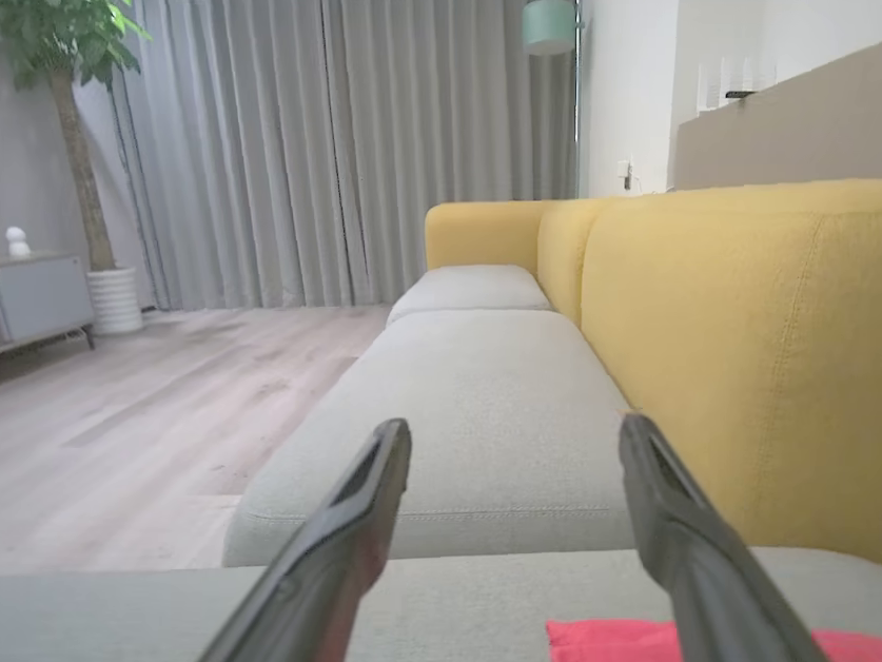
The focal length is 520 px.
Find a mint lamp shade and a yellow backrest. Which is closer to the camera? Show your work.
Mint lamp shade: at (547, 14), depth ≈ 264.9 cm
Yellow backrest: at (566, 288), depth ≈ 170.8 cm
Comparison: 170.8 < 264.9
Closer to the camera: yellow backrest
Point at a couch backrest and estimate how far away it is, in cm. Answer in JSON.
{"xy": [819, 316], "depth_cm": 48.5}
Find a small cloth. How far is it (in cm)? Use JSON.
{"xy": [613, 657], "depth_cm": 26.4}
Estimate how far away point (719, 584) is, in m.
0.070
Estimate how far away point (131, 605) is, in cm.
39.2
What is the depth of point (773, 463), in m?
0.540
